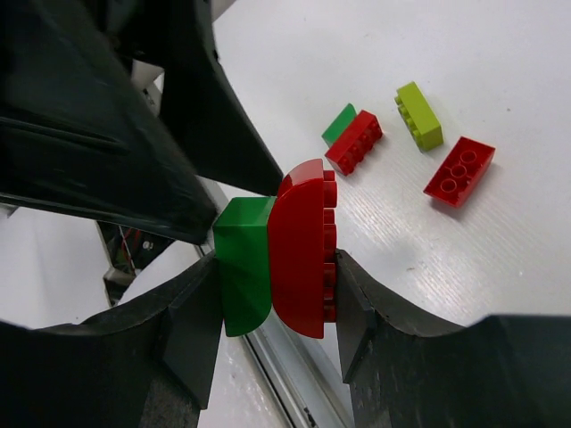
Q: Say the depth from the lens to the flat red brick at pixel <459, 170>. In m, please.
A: ~0.310 metres
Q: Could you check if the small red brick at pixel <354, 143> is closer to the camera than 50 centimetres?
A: yep
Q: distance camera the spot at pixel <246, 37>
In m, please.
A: ~0.557 metres
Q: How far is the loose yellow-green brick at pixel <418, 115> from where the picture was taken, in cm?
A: ~33.4 centimetres
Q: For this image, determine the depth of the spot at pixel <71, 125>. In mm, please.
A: ~103 millimetres
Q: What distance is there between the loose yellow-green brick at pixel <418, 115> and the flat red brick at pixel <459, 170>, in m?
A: ~0.066 metres
